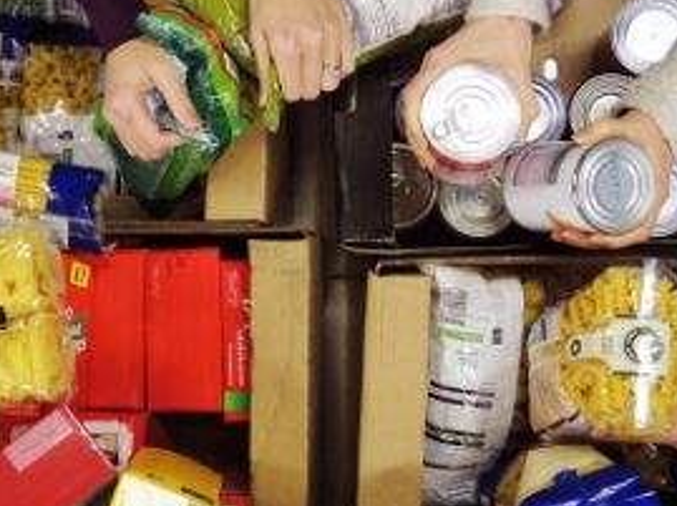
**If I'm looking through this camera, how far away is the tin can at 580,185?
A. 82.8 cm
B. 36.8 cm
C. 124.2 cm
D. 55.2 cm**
C. 124.2 cm

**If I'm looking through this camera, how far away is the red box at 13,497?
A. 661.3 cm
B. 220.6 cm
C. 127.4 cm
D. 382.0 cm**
C. 127.4 cm

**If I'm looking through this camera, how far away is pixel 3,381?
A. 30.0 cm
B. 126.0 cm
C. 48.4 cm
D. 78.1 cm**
B. 126.0 cm

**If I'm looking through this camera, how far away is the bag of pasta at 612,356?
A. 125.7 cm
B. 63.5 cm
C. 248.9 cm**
A. 125.7 cm

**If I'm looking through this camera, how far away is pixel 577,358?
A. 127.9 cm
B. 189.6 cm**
A. 127.9 cm

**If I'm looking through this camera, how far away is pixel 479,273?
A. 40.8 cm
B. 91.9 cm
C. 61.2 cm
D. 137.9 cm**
D. 137.9 cm

